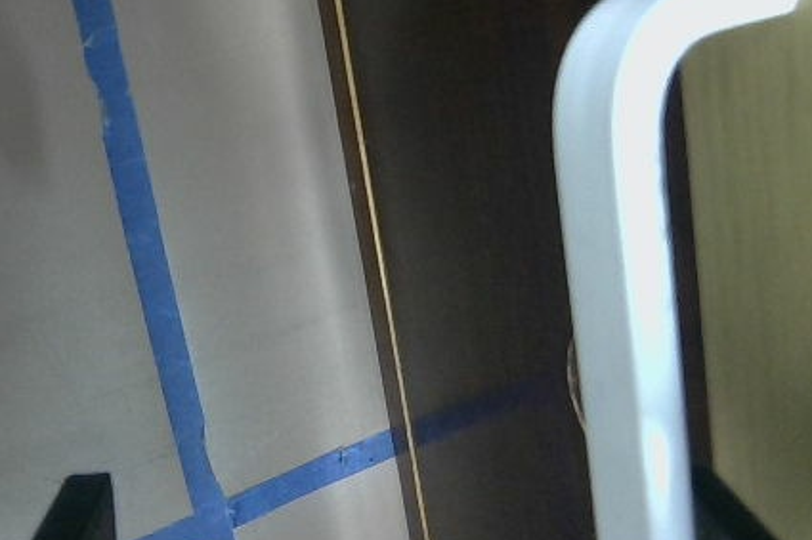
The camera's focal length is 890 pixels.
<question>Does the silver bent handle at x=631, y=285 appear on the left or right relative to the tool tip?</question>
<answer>Right</answer>
